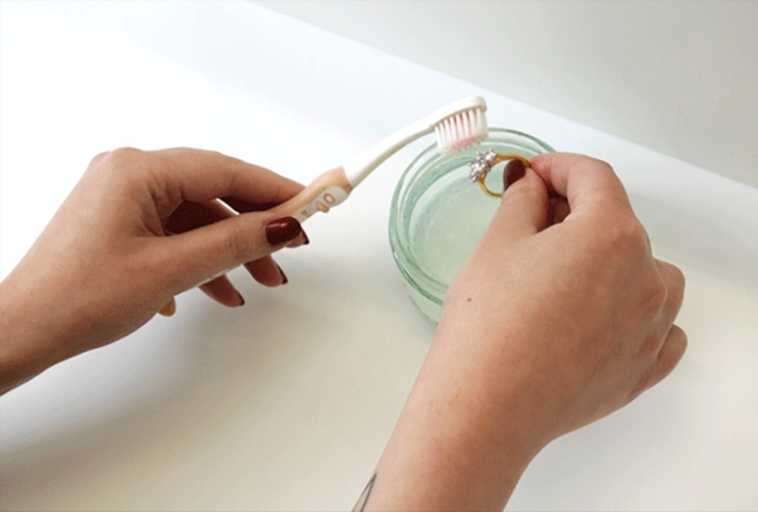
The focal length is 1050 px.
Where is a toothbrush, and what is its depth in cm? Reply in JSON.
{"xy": [351, 174], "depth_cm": 42.8}
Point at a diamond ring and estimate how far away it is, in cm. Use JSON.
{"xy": [487, 165], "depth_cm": 44.1}
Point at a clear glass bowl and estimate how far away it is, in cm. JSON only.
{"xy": [445, 215], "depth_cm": 48.5}
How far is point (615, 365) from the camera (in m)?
0.38
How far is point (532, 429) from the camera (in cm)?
36.7
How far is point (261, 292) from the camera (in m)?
0.48
